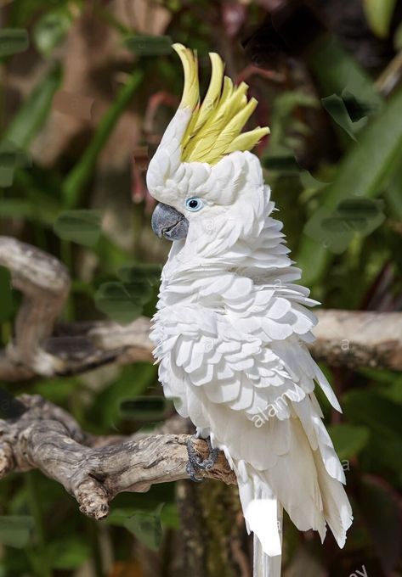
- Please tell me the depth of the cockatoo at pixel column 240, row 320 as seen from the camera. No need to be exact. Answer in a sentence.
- The distance from the camera to the cockatoo at pixel column 240, row 320 is 97 cm.
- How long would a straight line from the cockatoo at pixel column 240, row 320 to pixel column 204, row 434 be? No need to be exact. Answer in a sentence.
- The actual distance between the cockatoo at pixel column 240, row 320 and pixel column 204, row 434 is close to 12 cm.
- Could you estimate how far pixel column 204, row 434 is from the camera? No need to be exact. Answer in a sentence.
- The z-distance from the camera to pixel column 204, row 434 is 101 cm.
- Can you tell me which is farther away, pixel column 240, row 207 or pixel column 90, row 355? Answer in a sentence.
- Comparing how far pixel column 240, row 207 and pixel column 90, row 355 are from the camera, the farther is pixel column 90, row 355.
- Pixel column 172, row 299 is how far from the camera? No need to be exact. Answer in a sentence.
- The depth of pixel column 172, row 299 is 99 cm.
